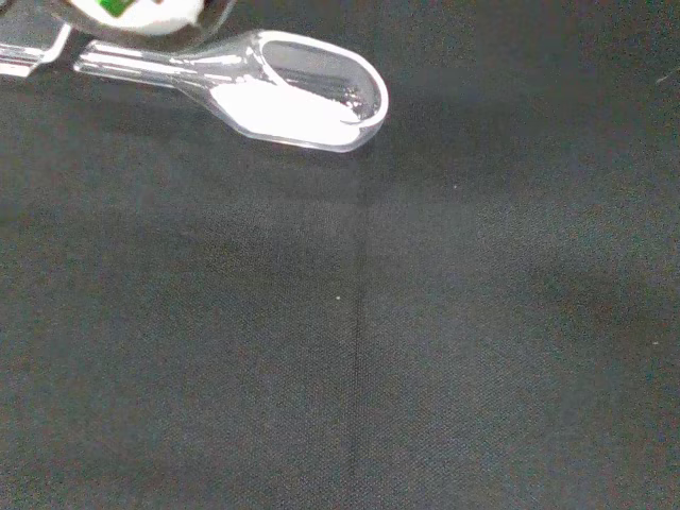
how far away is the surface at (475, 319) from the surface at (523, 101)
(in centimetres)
about 9.8 centimetres

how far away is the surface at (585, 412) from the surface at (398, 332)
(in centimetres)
about 5.8 centimetres

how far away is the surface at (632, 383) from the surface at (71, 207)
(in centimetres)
about 18.0 centimetres

